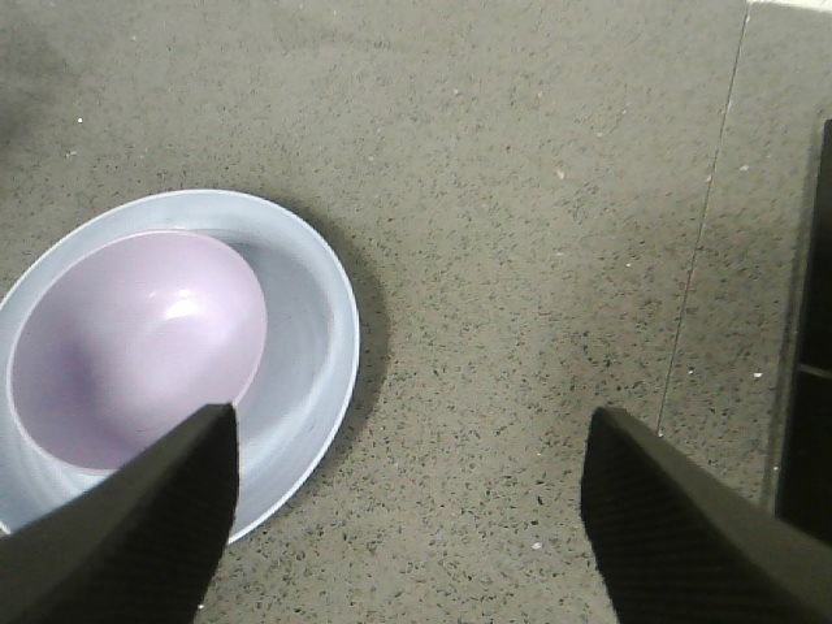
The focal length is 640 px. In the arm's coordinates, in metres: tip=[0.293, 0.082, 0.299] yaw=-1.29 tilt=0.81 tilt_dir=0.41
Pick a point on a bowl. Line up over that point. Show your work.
Bowl: at (146, 332)
Going straight down, the gripper lands at: (462, 537)
Offset right in the picture ≈ -0.188 m
Offset up in the picture ≈ 0.116 m
Picture right, in the arm's axes = (cos(yaw), sin(yaw)) = (cos(-1.29), sin(-1.29)) = (0.277, -0.961)
Picture up, in the arm's axes = (-sin(yaw), cos(yaw)) = (0.961, 0.277)
Move = offset right × picture right + offset up × picture up = -0.188 × (0.277, -0.961) + 0.116 × (0.961, 0.277) = (0.059, 0.213) m
Goal = tip + move = (0.293, 0.082) + (0.059, 0.213) = (0.352, 0.295) m
Distance to move = √(0.059² + 0.213²) = 0.221 m
Lined up before the move (within 0.02 m)? 0.221 ≥ 0.02, so no
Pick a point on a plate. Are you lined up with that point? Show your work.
Plate: at (290, 412)
Going straight down, the gripper lands at: (462, 537)
Offset right in the picture ≈ -0.092 m
Offset up in the picture ≈ 0.063 m
Picture right, in the arm's axes = (cos(yaw), sin(yaw)) = (cos(-1.29), sin(-1.29)) = (0.277, -0.961)
Picture up, in the arm's axes = (-sin(yaw), cos(yaw)) = (0.961, 0.277)
Move = offset right × picture right + offset up × picture up = -0.092 × (0.277, -0.961) + 0.063 × (0.961, 0.277) = (0.035, 0.106) m
Goal = tip + move = (0.293, 0.082) + (0.035, 0.106) = (0.328, 0.188) m
Distance to move = √(0.035² + 0.106²) = 0.112 m
Lined up (within 0.02 m)? 0.112 ≥ 0.02, so no
